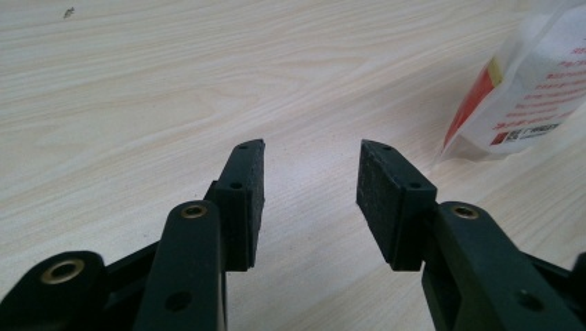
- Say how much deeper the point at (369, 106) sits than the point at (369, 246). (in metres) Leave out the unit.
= 0.058
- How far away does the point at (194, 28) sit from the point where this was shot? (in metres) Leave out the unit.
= 0.238
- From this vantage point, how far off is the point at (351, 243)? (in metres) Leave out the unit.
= 0.148
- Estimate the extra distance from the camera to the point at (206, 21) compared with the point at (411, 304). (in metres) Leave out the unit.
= 0.112
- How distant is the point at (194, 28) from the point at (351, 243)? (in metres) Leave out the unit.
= 0.205
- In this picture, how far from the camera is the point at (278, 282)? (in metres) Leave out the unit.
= 0.134
